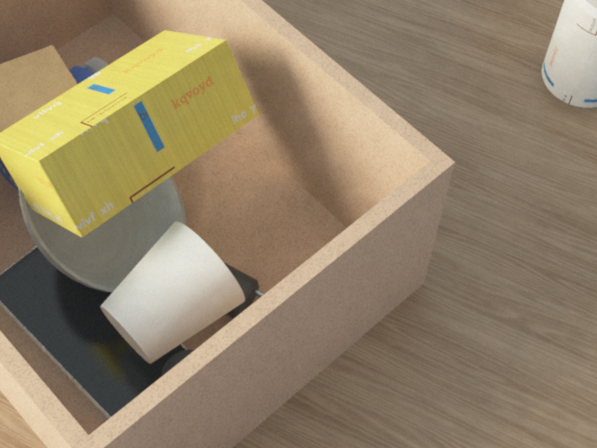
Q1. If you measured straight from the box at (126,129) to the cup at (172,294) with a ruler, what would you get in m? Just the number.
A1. 0.117

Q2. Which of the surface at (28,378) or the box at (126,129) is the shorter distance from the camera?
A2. surface at (28,378)

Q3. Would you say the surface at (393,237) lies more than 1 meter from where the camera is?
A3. No

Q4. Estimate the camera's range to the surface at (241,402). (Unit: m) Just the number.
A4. 0.698

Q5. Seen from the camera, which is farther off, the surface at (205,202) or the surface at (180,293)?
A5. surface at (205,202)

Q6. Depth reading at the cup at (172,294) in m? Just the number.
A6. 0.713

